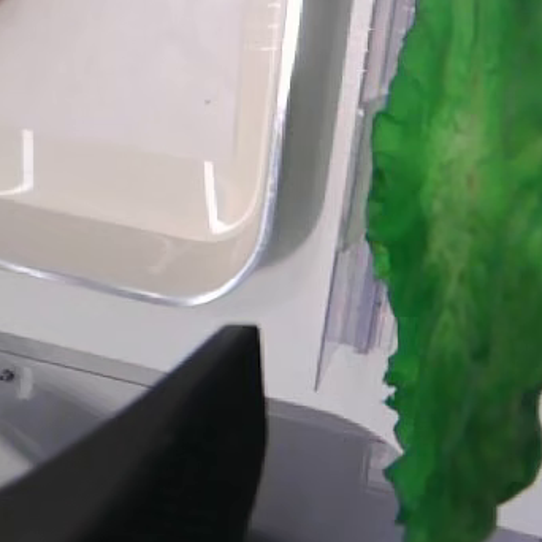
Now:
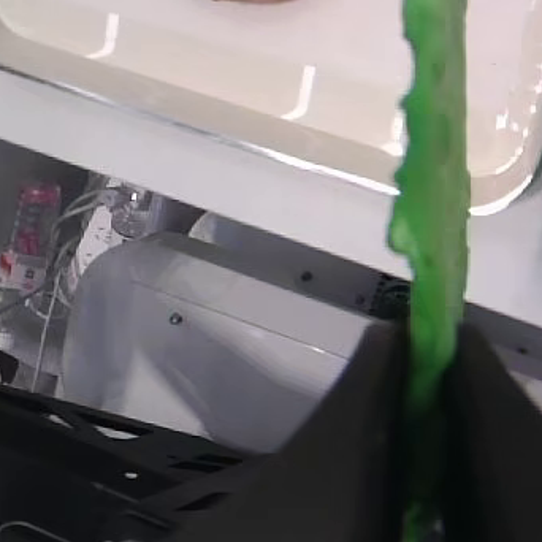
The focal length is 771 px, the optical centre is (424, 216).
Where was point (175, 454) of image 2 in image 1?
hidden
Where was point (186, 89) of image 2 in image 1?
out of view
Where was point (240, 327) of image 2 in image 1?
[79, 377]
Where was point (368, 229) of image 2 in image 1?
[99, 310]
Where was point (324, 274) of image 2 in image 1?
hidden
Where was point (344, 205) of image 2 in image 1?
[64, 284]
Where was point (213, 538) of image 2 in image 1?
on the gripper
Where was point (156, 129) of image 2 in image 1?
out of view
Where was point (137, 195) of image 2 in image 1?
hidden
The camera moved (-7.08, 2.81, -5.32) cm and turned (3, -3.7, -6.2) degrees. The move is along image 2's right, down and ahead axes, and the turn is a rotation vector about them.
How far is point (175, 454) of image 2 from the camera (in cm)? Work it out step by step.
Match in image 1: hidden, so can't triangulate
Depth by eye ~ 51.0 cm
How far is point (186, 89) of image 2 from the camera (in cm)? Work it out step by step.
Match in image 1: out of view, so can't triangulate
Depth by eye ~ 31.5 cm
